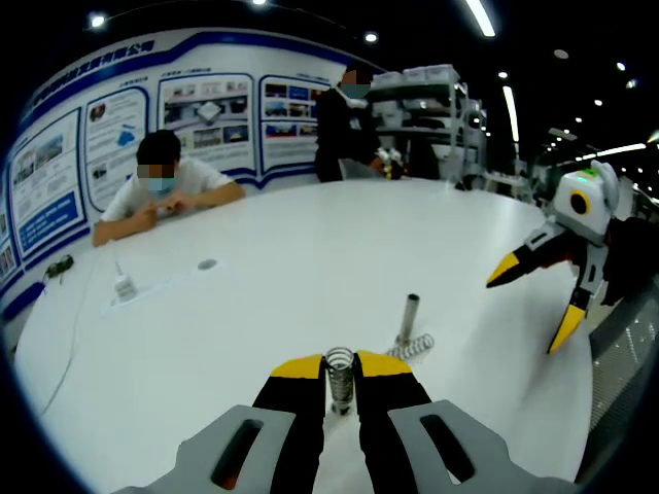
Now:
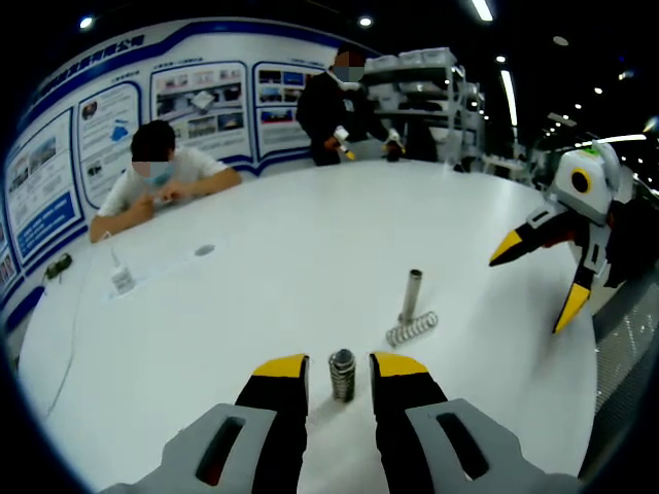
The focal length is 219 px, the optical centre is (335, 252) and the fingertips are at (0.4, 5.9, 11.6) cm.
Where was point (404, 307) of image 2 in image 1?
[401, 329]
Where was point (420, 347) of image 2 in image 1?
[416, 367]
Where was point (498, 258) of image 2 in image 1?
[496, 280]
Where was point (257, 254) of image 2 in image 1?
[259, 271]
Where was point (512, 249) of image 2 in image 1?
[509, 271]
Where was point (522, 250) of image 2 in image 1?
[520, 272]
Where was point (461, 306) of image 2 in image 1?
[457, 328]
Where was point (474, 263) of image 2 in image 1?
[471, 286]
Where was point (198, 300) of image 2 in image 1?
[200, 313]
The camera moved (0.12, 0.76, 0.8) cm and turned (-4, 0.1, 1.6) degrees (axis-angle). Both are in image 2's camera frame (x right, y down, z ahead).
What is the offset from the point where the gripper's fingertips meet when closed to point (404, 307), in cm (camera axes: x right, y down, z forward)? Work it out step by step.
In image 1: (401, 329)
Lens distortion: small
Corrected for the turn = (401, 329) rotated by (4, -0.1, -1.6) degrees = (401, 310)
Parallax in x = 401 − 404 = -3 px, too small to triangulate
Estimated depth ≈ 19.3 cm
Right of the camera ≈ 6.5 cm
Down from the camera ≈ 5.2 cm
Offset = (right, down, depth) − fingertips = (6.5, 5.2, 19.3) − (0.4, 5.9, 11.6) = (6.1, -0.7, 7.7) cm
Between the fingers? no
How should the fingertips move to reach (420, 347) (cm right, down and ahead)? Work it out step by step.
In image 1: (416, 367)
Lens distortion: too large to triangulate
Estimated depth ≈ 17.3 cm
Right of the camera ≈ 7.7 cm
Down from the camera ≈ 8.6 cm
Offset = (right, down, depth) − fingertips = (7.7, 8.6, 17.3) − (0.4, 5.9, 11.6) = (7.3, 2.7, 5.7) cm
Between the fingers? no
